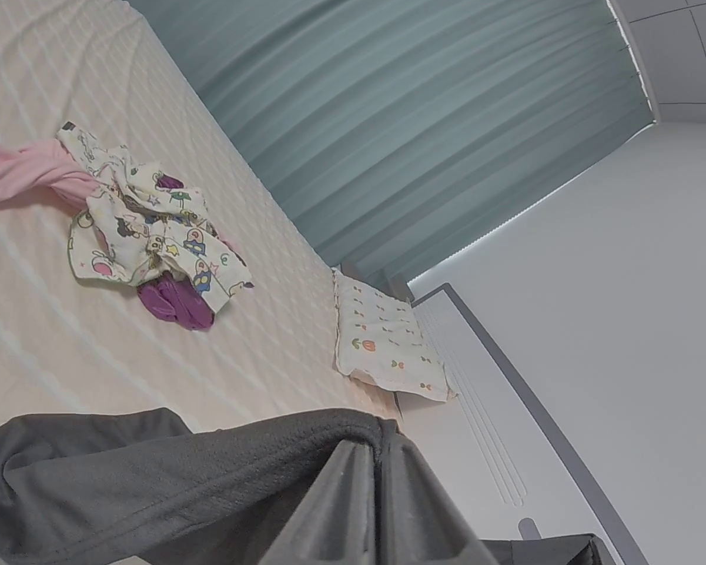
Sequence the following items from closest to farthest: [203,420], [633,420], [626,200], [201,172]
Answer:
[203,420] < [633,420] < [201,172] < [626,200]

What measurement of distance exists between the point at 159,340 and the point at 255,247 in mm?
511

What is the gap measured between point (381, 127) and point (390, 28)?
1.815 ft

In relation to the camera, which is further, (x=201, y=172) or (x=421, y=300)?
(x=421, y=300)

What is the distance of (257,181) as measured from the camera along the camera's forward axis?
1.259m

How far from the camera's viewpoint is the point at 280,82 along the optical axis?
4.653 feet

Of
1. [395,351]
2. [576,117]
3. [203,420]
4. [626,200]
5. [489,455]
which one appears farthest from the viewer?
[576,117]

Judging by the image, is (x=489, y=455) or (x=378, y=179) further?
(x=378, y=179)

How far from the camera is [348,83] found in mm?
1435

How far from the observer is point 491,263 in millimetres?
1502

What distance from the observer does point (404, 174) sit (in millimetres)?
1650

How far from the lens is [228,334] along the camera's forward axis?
0.557 meters

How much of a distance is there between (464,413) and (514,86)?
1755mm

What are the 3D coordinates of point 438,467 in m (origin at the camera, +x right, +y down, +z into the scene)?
(0.243, 0.539, 0.782)

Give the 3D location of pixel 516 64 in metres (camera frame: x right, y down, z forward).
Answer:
(0.925, -1.270, 1.383)

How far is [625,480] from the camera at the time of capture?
44.0cm

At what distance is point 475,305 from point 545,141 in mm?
1187

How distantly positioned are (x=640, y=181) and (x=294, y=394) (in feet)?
6.224

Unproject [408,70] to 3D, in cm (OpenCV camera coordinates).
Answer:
(28.3, -113.5, 141.3)

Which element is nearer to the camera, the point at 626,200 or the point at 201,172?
the point at 201,172

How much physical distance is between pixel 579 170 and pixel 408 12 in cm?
145.0

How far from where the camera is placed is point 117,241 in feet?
1.202

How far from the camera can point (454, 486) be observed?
0.706 m
